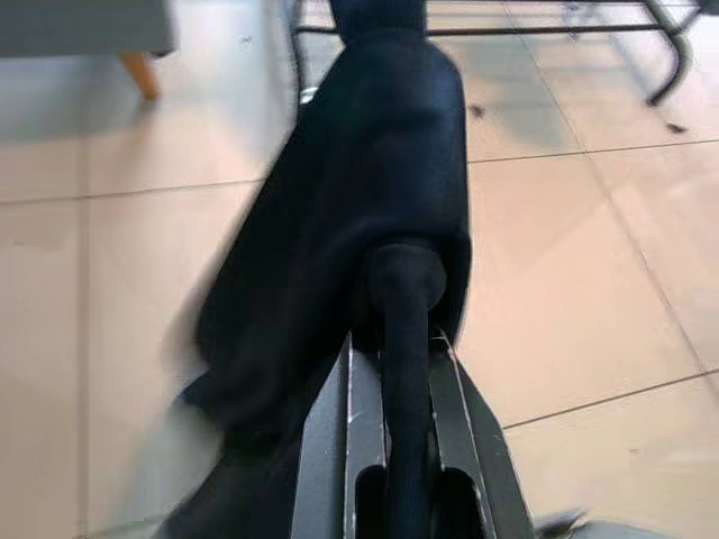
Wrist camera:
Give the 3D distance separating the spot at pixel (23, 206) and the spot at pixel (669, 96).

~1421 millimetres

Who is nearer to the camera, the spot at pixel (669, 96) or the spot at pixel (93, 267)?

the spot at pixel (93, 267)

Who's farther from the camera here, the spot at pixel (402, 85) or the spot at pixel (429, 456)?

the spot at pixel (402, 85)

Tell me the distance from the viewpoint to the spot at pixel (120, 65).

~929 millimetres

Depth check: is the spot at pixel (422, 244) in front of the spot at pixel (23, 206) from the camera's point of view? Return a boolean.

true

How far off is the spot at pixel (422, 244) from the spot at pixel (429, 456)?

~44 millimetres

